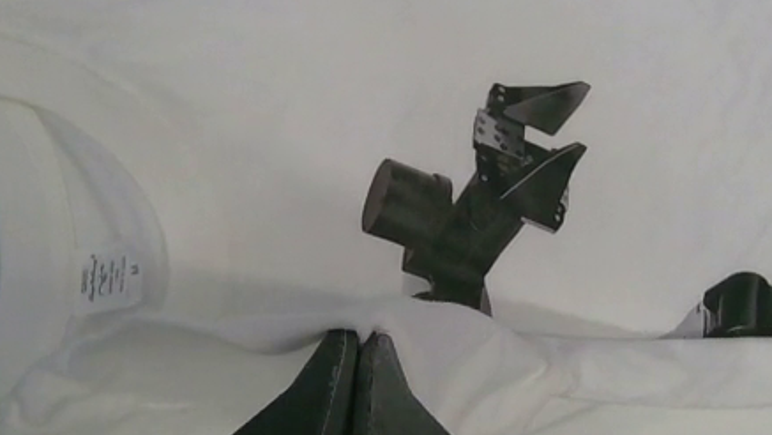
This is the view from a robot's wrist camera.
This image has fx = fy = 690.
Quick one: is the small printed label at pixel <110, 285> under 4 cm wide? Answer: yes
Find the depth of the small printed label at pixel <110, 285>. Answer: 28.7 cm
